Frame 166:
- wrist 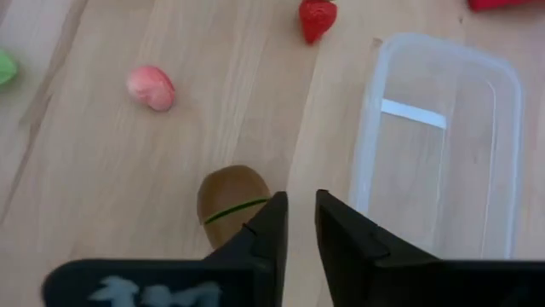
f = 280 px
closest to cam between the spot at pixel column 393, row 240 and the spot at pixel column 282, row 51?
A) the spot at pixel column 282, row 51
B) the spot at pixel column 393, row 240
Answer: B)
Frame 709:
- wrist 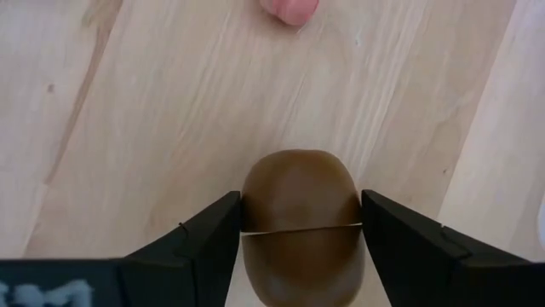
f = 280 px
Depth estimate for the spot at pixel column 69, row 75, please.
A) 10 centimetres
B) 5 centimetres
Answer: A)
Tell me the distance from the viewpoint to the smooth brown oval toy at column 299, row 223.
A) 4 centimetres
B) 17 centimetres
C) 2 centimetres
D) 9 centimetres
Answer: D)
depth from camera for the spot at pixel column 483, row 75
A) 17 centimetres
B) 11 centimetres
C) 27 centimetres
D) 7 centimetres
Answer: B)
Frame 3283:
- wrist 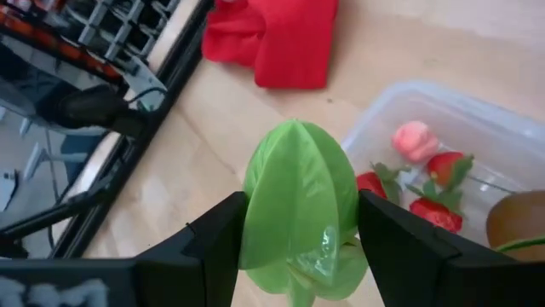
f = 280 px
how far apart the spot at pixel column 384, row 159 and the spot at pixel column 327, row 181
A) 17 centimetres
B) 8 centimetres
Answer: A)
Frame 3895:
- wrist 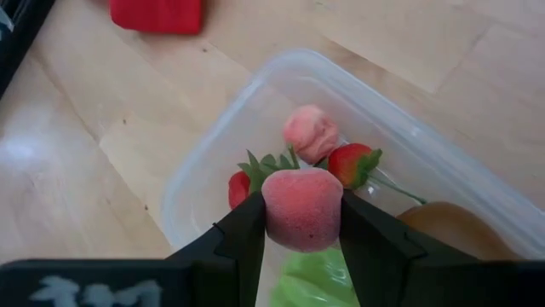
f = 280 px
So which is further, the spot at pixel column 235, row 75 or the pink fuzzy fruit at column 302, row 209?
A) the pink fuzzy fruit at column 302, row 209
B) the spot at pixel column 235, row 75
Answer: B)
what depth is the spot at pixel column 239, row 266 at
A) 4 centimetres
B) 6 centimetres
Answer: B)
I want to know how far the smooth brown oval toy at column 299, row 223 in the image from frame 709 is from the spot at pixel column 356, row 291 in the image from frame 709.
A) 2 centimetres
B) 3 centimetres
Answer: B)
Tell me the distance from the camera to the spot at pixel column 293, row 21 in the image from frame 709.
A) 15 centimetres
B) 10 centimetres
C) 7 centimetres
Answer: B)
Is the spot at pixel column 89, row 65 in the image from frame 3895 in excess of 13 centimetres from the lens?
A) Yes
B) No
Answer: A)
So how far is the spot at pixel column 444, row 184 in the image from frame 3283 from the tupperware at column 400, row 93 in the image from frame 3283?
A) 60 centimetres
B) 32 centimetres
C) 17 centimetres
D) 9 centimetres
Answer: D)
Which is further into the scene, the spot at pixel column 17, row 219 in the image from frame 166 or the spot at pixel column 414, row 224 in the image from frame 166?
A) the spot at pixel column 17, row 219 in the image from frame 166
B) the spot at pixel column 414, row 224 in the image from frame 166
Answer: B)
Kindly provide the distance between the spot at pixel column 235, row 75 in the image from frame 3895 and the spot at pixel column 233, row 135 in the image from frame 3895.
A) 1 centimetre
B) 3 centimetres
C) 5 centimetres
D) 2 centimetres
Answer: C)
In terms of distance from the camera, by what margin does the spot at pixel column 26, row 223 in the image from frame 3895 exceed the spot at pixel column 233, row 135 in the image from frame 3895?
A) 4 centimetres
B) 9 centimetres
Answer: B)
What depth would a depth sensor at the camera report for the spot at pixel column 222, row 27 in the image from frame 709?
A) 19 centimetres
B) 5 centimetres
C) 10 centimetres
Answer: C)
